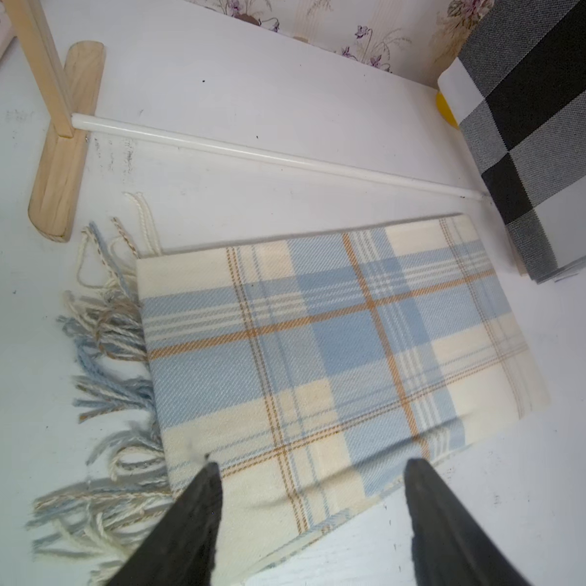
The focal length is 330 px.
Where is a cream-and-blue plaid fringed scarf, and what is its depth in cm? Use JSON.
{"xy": [339, 357], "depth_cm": 33.2}
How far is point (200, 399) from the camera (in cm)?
28.2
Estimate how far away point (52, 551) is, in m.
0.224
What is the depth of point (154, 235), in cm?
31.6
